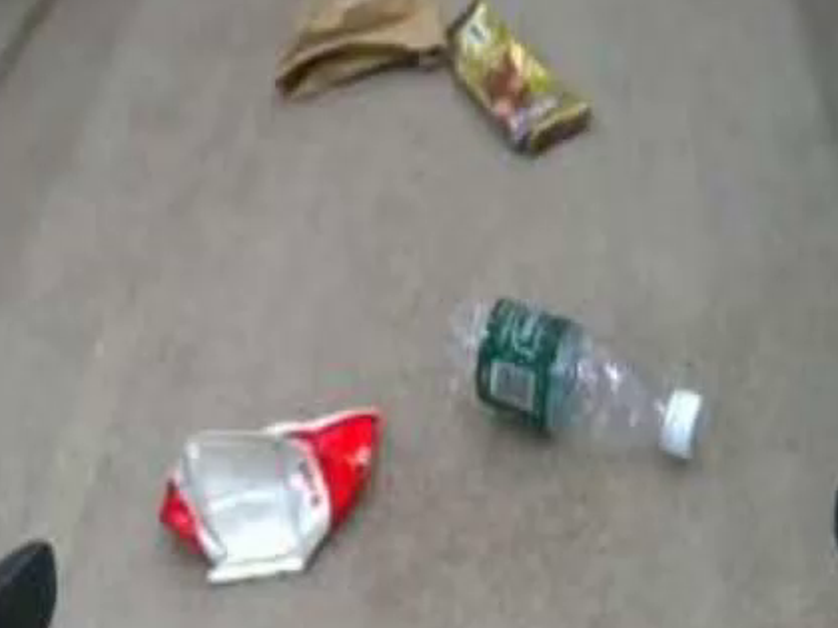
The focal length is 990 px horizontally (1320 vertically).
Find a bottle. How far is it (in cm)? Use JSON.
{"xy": [541, 369], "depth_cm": 65.8}
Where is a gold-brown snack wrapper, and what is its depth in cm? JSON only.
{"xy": [493, 66], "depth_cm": 98.3}
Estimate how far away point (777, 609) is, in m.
0.572
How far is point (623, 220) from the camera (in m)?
0.821
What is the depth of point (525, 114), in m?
0.926
